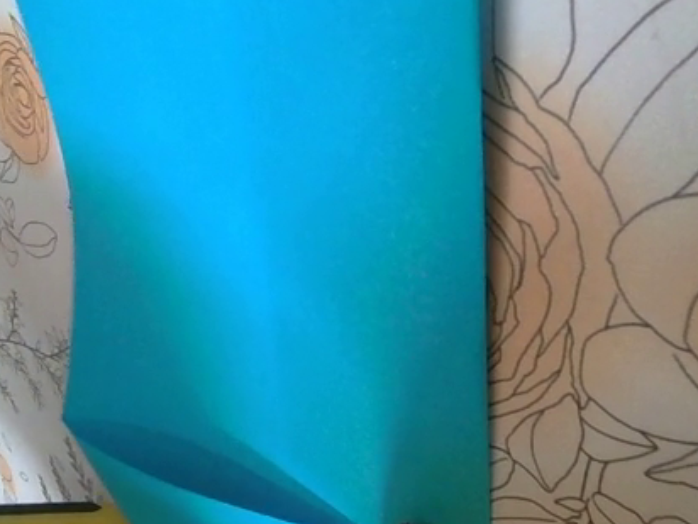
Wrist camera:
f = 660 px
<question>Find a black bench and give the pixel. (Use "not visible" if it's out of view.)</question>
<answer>not visible</answer>
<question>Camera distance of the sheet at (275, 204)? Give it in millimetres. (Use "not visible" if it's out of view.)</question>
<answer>89 millimeters</answer>
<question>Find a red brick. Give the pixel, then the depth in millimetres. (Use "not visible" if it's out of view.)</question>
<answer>not visible</answer>
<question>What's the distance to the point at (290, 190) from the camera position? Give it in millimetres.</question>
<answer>86 millimeters</answer>
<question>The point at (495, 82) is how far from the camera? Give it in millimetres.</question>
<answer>64 millimeters</answer>
